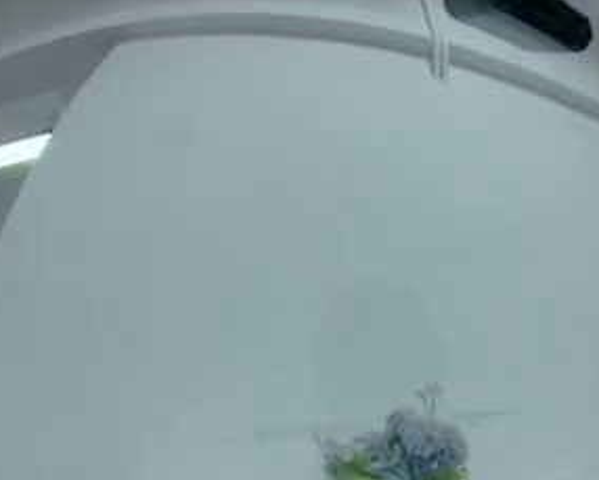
Between the spot at pixel (325,59) and the spot at pixel (319,388), what's closest to the camera?
=> the spot at pixel (319,388)
Between the spot at pixel (197,393) and the spot at pixel (466,72), what's closest to the camera?
=> the spot at pixel (197,393)
Between the spot at pixel (524,304) and the spot at pixel (539,413), what's closest to the camera?
=> the spot at pixel (539,413)
How far is the spot at pixel (334,321) from me, looking through this camera?
=> 0.521 metres
The spot at pixel (539,413) to the spot at pixel (524,304), how far?
=> 0.226 metres
What's the as-the-crow-flies distance from the spot at pixel (334,321) to the spot at pixel (325,59)?
=> 0.775 metres
